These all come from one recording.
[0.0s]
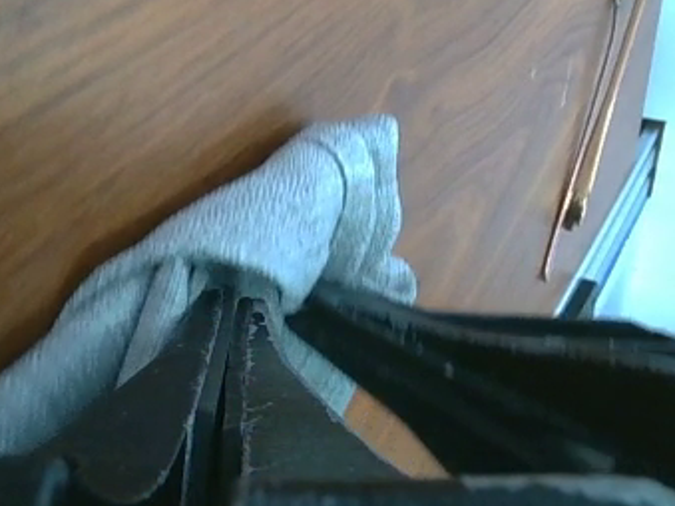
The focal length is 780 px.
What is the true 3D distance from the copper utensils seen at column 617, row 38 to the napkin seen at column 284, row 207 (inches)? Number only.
14.4
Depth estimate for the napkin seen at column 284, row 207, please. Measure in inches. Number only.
5.9
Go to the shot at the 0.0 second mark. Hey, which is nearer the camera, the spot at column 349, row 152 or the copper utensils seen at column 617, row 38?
spot at column 349, row 152
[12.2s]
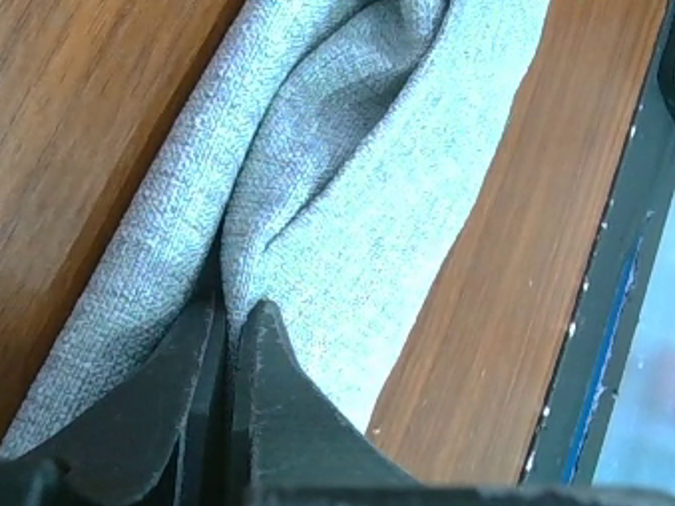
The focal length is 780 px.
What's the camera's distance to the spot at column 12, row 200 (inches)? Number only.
4.4
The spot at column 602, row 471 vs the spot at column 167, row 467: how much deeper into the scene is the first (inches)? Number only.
16.1
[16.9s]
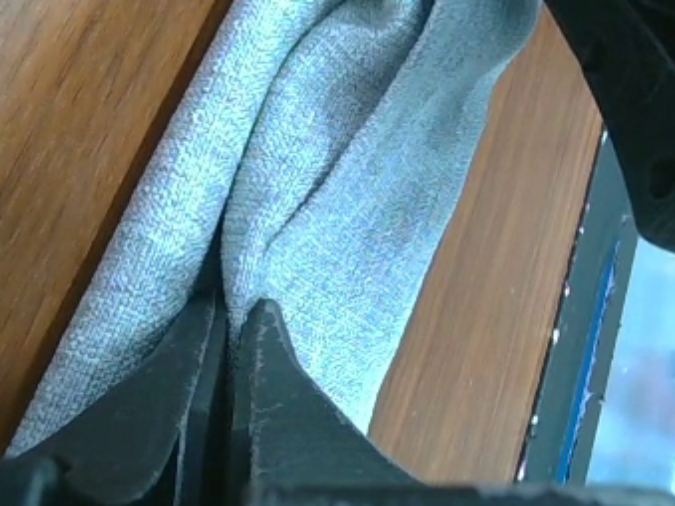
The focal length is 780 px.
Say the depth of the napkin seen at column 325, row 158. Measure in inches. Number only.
6.0
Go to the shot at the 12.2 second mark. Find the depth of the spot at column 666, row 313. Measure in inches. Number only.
22.5
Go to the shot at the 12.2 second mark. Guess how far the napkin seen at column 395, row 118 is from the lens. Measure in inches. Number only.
6.0
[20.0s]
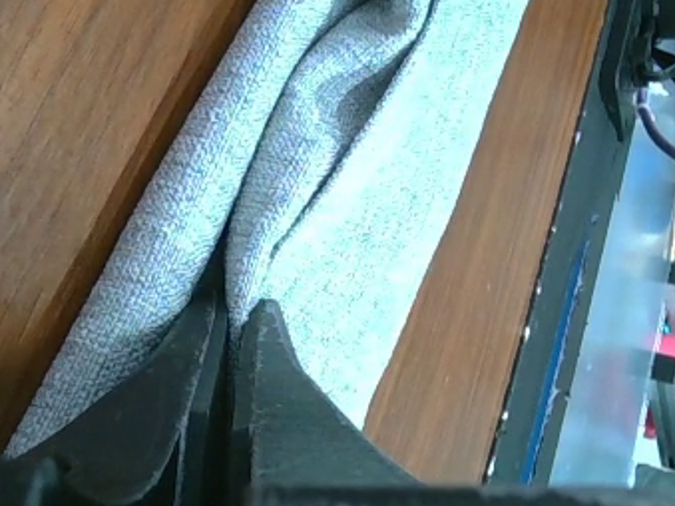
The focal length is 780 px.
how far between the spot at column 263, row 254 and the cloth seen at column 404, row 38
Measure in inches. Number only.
2.1
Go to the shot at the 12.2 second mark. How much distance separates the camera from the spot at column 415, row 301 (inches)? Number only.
7.3
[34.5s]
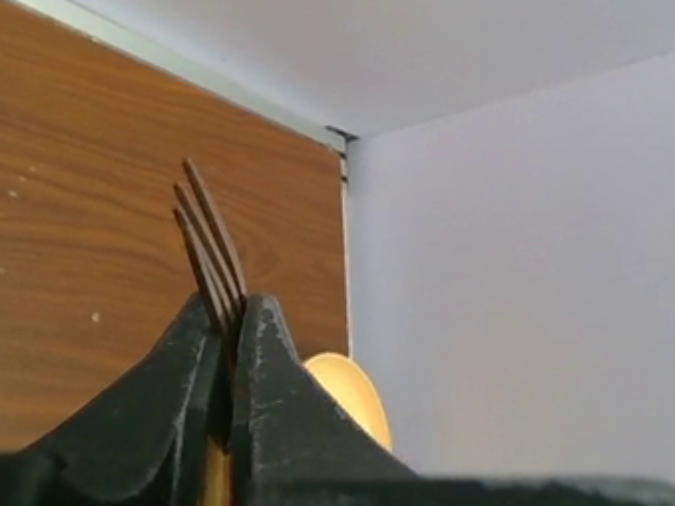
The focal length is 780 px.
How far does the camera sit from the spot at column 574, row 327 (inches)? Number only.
31.1
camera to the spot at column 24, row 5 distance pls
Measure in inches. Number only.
21.8
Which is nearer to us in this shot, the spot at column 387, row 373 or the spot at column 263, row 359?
spot at column 263, row 359
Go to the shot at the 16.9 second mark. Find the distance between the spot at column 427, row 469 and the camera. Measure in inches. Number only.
10.6
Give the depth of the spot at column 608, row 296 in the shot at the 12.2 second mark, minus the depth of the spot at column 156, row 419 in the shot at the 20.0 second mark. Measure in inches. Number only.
13.5
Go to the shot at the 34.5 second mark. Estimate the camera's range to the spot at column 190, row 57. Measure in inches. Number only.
27.7
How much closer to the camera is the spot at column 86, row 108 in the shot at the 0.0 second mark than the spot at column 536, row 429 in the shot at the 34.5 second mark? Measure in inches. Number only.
26.5
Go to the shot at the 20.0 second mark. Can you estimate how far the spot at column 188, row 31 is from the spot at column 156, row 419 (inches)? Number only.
3.0
